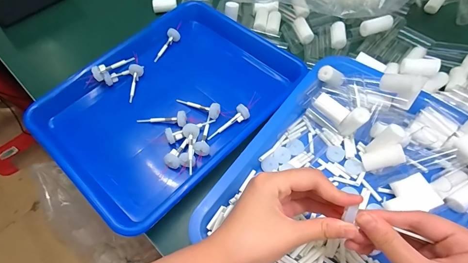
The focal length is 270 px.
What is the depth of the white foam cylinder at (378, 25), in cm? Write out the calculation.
Edge pixels: (359, 30), (393, 20)
Physical span ≈ 5.3 cm
Span in pixels = sqrt((393 - 359)^2 + (30 - 20)^2) = 35 px
Depth = focal length * physical span / span in pixels = 270 * 5.3 / 35 = 40.9 cm
